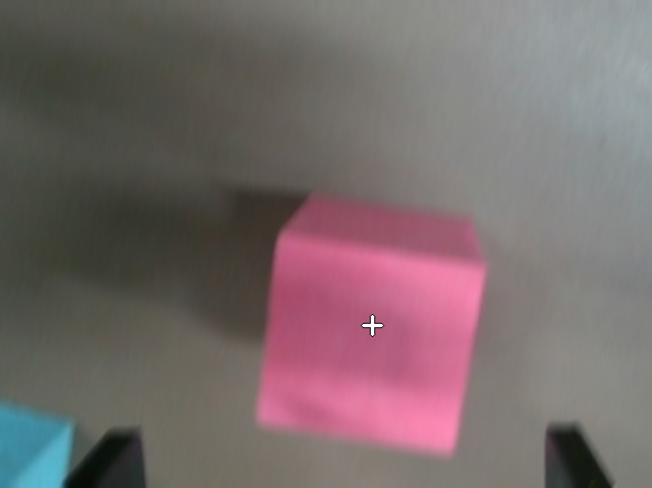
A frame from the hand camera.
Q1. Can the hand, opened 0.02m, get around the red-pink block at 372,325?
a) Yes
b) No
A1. b

